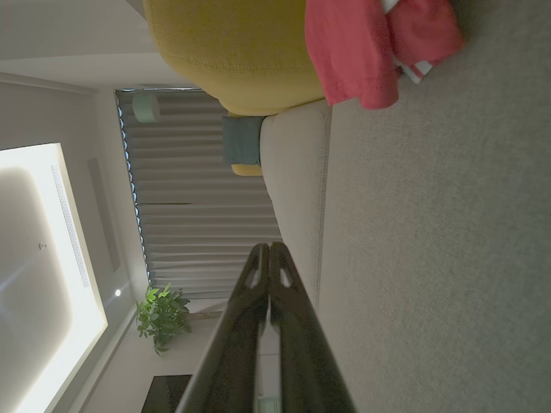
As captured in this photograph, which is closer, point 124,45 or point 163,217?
point 124,45

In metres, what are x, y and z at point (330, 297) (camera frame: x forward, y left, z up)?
(0.385, -0.076, -0.127)

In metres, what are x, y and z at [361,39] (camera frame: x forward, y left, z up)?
(0.172, -0.050, 0.096)

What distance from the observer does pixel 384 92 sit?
16.7 centimetres

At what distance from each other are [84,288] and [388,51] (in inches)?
138.17

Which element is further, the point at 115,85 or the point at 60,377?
the point at 115,85

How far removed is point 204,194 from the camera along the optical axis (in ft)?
12.826

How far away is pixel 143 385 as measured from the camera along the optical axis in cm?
273.4

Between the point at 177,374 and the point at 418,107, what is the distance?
347.6cm

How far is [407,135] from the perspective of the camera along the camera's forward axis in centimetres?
19.9

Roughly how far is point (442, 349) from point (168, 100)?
392.2 cm

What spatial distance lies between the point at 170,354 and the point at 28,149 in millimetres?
2524

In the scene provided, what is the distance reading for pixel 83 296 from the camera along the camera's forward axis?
2.805 meters

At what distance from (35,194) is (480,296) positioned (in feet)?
10.154

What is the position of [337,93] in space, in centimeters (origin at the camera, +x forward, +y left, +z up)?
(26.4, -5.6, 10.1)

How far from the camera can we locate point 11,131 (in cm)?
222.7

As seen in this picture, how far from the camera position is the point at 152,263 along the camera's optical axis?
406.5 centimetres

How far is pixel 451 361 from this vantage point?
0.519ft

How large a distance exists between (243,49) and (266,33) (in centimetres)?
4.5

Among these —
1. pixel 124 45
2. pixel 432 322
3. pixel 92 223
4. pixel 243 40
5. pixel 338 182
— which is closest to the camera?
pixel 432 322

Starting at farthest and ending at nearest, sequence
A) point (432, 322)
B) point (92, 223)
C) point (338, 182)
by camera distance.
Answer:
point (92, 223)
point (338, 182)
point (432, 322)

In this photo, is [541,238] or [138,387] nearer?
[541,238]

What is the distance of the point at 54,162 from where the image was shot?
8.442 ft
